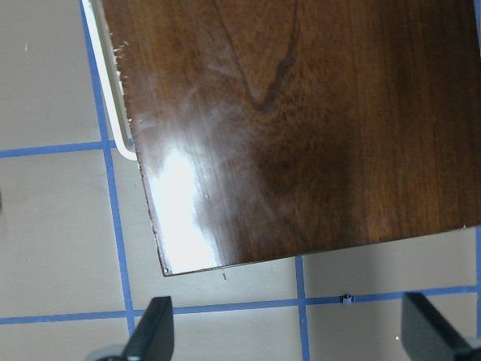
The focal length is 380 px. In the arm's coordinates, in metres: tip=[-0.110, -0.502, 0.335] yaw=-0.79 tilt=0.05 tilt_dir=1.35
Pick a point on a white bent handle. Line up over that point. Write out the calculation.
White bent handle: pixel (92, 3)
Spot straight below the gripper: (277, 231)
Error right in the image ≈ -0.154 m
Error up in the image ≈ 0.190 m
Image right, in the arm's axes = (cos(yaw), sin(yaw)) = (cos(-0.79), sin(-0.79)) = (0.704, -0.710)
Image up, in the arm's axes = (-sin(yaw), cos(yaw)) = (0.710, 0.704)
Move = error right × image right + error up × image up = -0.154 × (0.704, -0.710) + 0.190 × (0.710, 0.704) = (0.026, 0.243) m
Target = tip + move = (-0.110, -0.502) + (0.026, 0.243) = (-0.084, -0.259) m
Distance to move = √(0.026² + 0.243²) = 0.244 m
Already lined up (within 0.02 m)? 0.244 ≥ 0.02, so no
